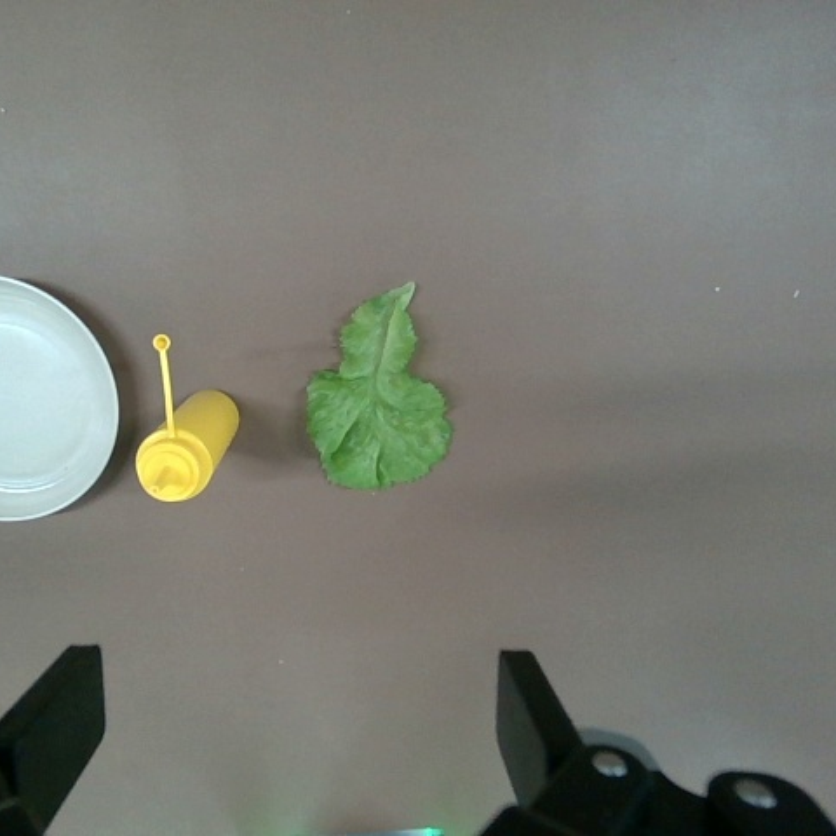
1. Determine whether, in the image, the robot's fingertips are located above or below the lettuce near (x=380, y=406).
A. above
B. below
B.
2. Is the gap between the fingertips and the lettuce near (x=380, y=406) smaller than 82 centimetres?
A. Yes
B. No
A.
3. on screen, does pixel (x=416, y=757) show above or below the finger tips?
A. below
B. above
A.
